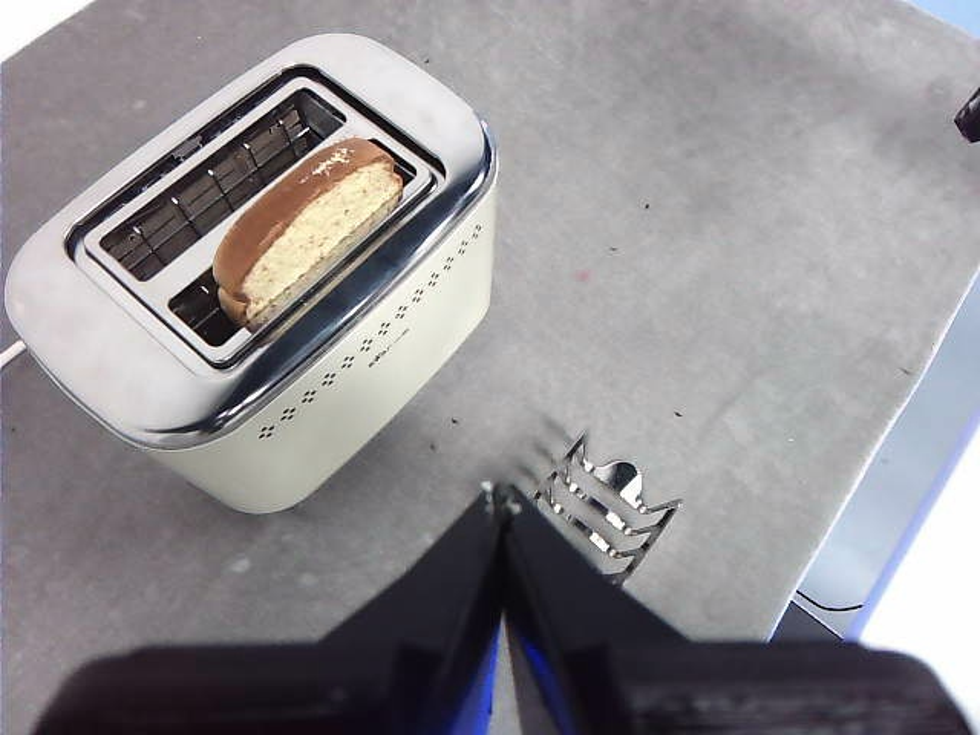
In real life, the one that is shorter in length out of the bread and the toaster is the bread.
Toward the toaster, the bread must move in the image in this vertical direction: down.
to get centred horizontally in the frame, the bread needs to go right.
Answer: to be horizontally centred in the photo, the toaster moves right.
